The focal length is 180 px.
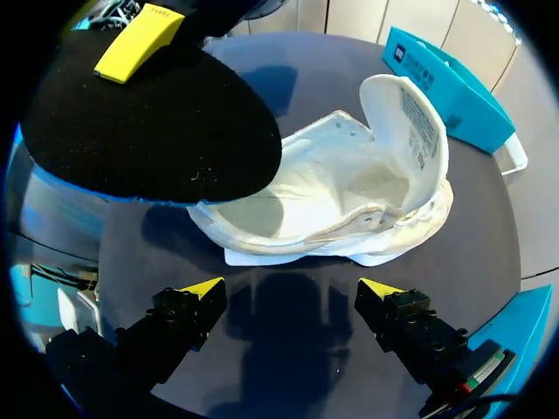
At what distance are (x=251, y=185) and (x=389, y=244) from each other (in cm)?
13.8

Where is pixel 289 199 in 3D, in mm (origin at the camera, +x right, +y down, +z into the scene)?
(-2, -15, 175)

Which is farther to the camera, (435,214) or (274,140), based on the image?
(435,214)

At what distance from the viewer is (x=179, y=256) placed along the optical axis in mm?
194

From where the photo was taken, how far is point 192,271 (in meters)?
0.19

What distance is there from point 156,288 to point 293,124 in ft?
1.00

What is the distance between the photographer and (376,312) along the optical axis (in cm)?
8.0

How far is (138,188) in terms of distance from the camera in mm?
43

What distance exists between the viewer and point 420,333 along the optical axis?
0.05 meters

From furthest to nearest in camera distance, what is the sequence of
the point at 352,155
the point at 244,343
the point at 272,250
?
the point at 244,343
the point at 352,155
the point at 272,250

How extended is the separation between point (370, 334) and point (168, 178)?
0.23 meters

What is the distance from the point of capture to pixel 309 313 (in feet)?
0.58

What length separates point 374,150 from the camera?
0.13m

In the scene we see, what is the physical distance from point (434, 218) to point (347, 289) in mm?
124

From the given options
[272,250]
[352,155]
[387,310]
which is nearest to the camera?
[387,310]

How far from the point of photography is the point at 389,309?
6.9cm

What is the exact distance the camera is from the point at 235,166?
0.07 metres

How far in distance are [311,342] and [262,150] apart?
19.2 centimetres

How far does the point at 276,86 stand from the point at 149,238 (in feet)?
1.13

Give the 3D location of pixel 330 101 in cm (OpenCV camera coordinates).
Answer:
(6.9, -20.3, 28.0)

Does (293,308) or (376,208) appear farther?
(293,308)

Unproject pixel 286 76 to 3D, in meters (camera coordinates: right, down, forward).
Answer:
(-0.011, -0.295, 0.311)

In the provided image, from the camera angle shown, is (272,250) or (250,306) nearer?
(272,250)
